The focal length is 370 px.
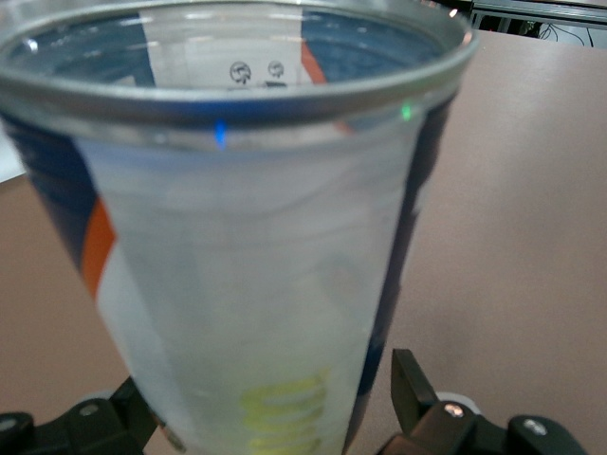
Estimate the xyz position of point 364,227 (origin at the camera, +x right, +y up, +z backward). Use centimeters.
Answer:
(2.2, 0.1, -13.9)

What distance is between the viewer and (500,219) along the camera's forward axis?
1.175ft

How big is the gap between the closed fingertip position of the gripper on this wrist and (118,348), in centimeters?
14.1

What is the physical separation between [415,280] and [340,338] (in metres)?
0.179

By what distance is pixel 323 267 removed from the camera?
121mm

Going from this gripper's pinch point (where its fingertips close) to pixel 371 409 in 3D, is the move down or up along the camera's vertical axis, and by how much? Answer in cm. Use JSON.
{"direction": "down", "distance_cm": 4.3}

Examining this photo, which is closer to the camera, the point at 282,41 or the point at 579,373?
the point at 282,41

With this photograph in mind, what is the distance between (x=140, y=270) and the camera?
9.8 cm

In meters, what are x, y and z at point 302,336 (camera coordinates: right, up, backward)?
(-0.001, -0.033, -0.117)

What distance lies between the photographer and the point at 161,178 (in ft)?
0.317

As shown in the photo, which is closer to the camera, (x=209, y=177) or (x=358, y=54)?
(x=209, y=177)

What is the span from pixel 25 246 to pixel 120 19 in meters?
0.229

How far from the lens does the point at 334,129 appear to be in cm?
13.2

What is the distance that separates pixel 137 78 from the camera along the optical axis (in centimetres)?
18.5

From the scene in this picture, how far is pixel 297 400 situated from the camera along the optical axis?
12.0cm

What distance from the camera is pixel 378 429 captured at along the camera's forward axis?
20.8 centimetres

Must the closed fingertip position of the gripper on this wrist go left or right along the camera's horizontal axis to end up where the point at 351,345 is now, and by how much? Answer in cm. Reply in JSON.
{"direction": "right", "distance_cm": 2.7}

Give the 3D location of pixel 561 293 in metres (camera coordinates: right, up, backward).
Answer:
(0.202, -0.049, -0.288)

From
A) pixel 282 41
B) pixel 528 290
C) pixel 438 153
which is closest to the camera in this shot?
pixel 282 41

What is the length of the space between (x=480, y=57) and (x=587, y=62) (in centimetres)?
21.7

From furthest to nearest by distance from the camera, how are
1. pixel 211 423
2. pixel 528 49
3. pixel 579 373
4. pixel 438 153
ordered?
pixel 528 49
pixel 438 153
pixel 579 373
pixel 211 423

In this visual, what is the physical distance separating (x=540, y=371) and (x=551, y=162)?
30.7 cm

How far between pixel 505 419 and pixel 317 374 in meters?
0.156

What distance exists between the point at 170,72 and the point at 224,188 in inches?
5.01

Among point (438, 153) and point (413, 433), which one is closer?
point (413, 433)

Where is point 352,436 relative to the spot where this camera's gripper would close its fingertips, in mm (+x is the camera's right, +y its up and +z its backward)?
(33, -39, -16)

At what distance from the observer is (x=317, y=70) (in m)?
0.213
